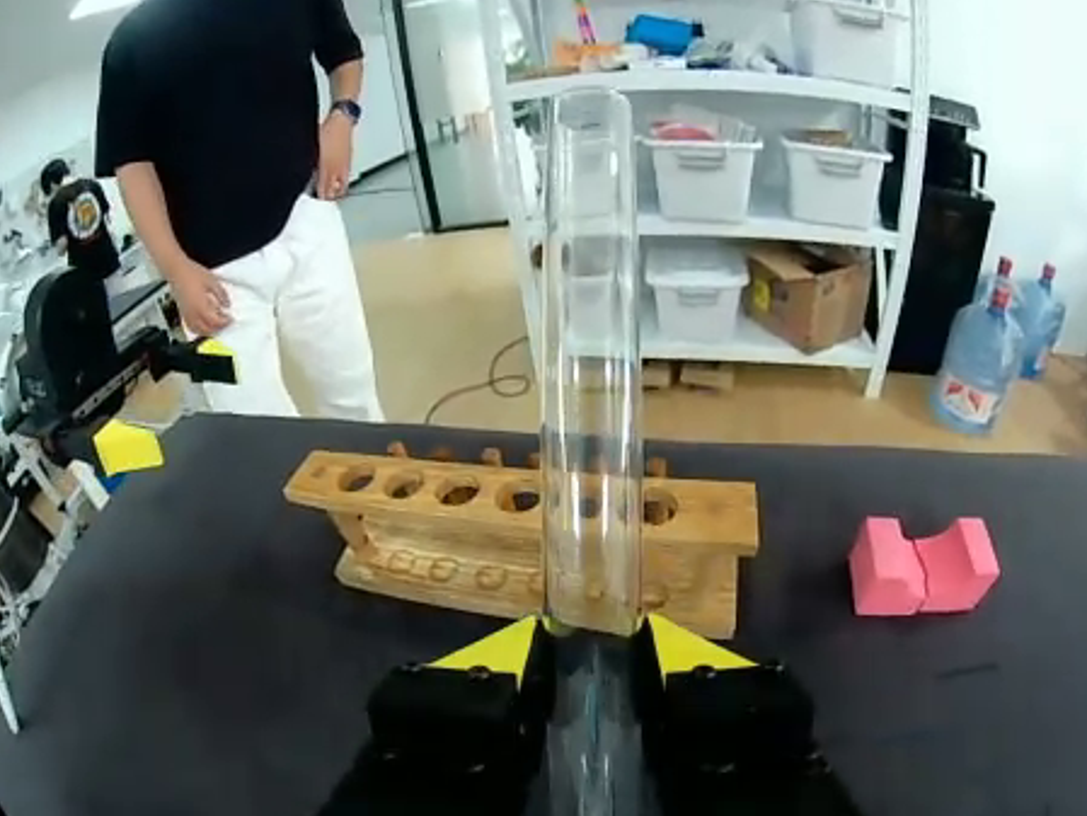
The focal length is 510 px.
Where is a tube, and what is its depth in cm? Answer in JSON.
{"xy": [594, 451], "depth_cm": 10.4}
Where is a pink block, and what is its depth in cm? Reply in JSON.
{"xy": [884, 562], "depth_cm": 23.5}
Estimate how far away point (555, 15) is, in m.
1.290
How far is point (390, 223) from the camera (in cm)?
349.6
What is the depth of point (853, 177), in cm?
111.6
